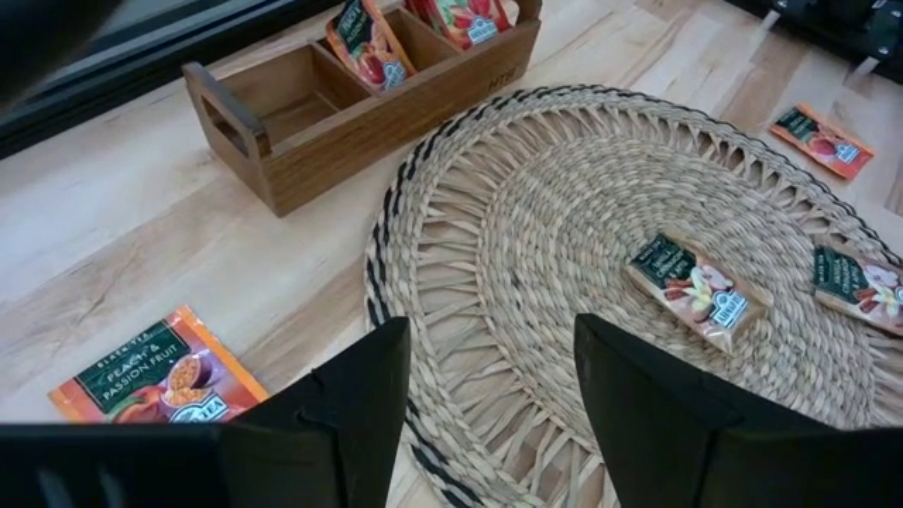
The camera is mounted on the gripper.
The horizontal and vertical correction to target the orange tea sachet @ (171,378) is 147 mm left and 73 mm down.
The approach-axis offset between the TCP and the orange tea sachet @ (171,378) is 88 mm.
